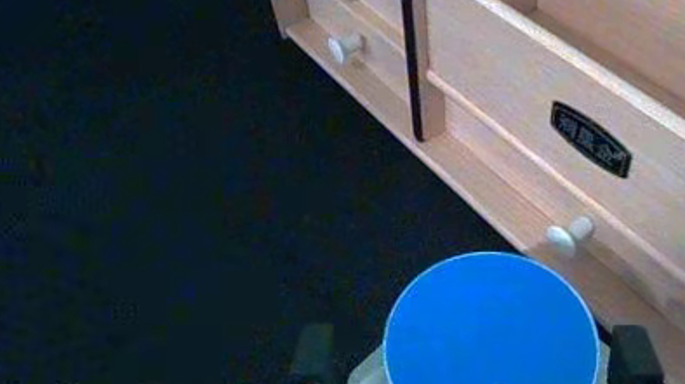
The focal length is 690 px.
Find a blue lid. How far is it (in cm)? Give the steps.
Position in the image: (489, 339)
Opposite edges: (385, 352), (598, 352)
Size in pixels = 598 - 385 = 213 px
Actual size: about 5.2 cm
Distance from the camera = focal length * actual size / size in pixels = 690 * 5.2 / 213 = 16.8 cm
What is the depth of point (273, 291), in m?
0.246
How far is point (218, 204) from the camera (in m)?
0.275
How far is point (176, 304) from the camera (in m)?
0.244
